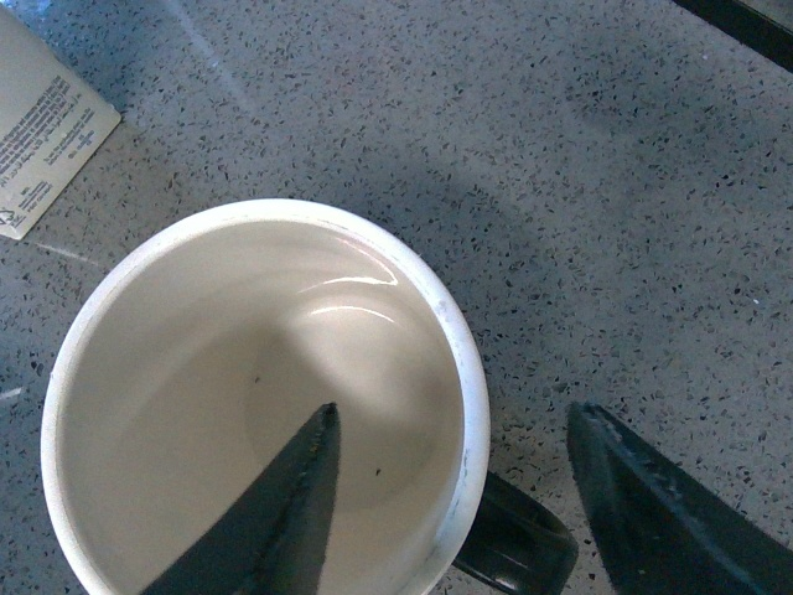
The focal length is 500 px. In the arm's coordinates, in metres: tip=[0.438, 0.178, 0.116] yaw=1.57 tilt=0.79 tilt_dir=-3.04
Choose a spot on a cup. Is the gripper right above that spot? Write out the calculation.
Cup: at (166, 368)
Where the gripper would land: (440, 424)
Error right in the picture ≈ -0.074 m
Error up in the picture ≈ 0.012 m
Picture right, in the arm's axes = (cos(yaw), sin(yaw)) = (cos(1.57), sin(1.57)) = (0.001, 1.000)
Picture up, in the arm's axes = (-sin(yaw), cos(yaw)) = (-1.000, 0.001)
Move = error right * picture right + error up * picture up = -0.074 * (0.001, 1.000) + 0.012 * (-1.000, 0.001) = (-0.012, -0.074) m
Target = tip + move = (0.438, 0.178) + (-0.012, -0.074) = (0.426, 0.104) m
Length of the move = sqrt((-0.012)^2 + (-0.074)^2) = 0.075 m
Lined up (within 0.02 m)? 0.075 >= 0.02, so no
